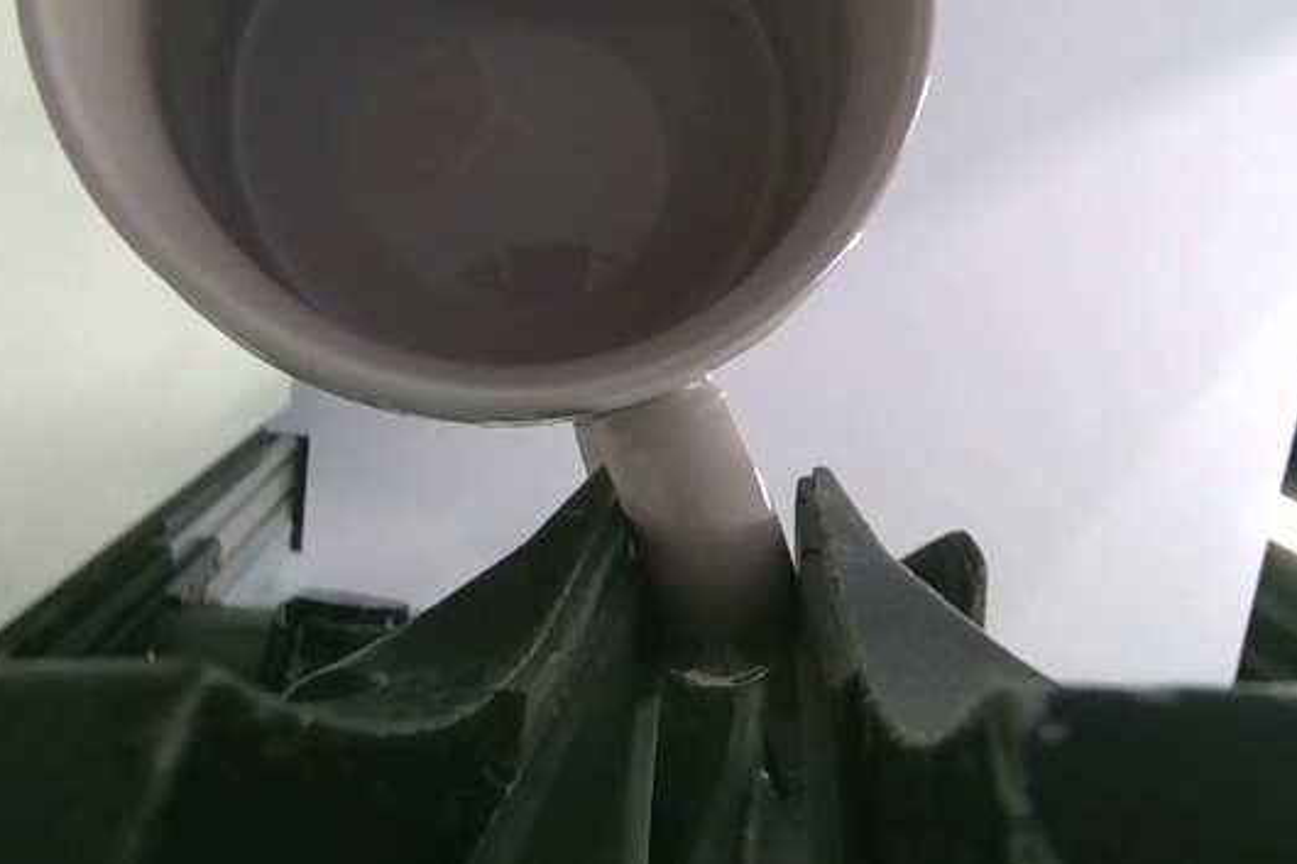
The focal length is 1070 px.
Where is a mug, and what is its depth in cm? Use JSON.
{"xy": [478, 18], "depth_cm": 15.1}
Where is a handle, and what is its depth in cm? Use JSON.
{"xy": [666, 446], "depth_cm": 12.7}
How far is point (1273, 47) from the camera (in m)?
0.937
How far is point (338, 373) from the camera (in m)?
0.096
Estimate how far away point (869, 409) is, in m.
0.943
